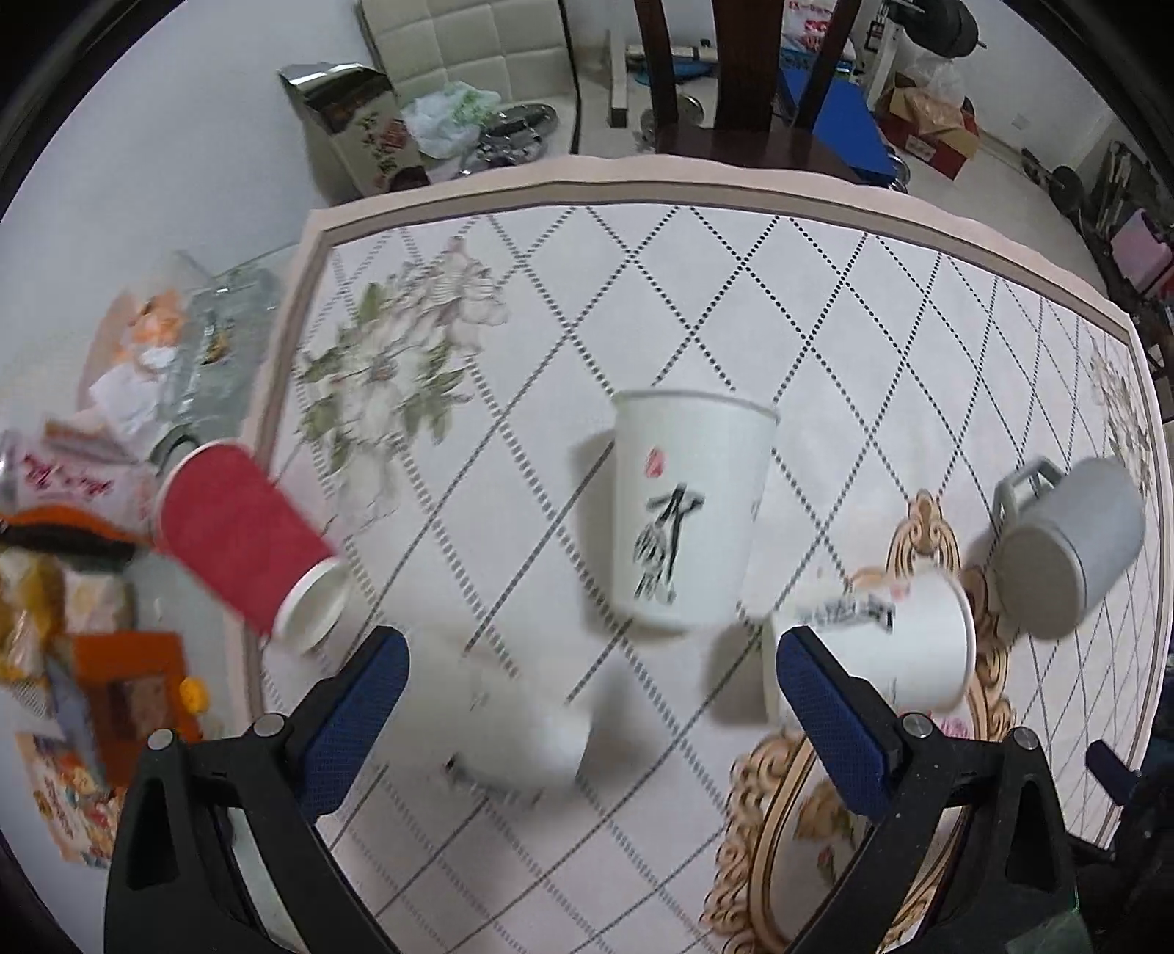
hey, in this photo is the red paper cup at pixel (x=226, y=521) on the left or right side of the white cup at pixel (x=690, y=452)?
left
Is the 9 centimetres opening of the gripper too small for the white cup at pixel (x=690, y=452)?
nope
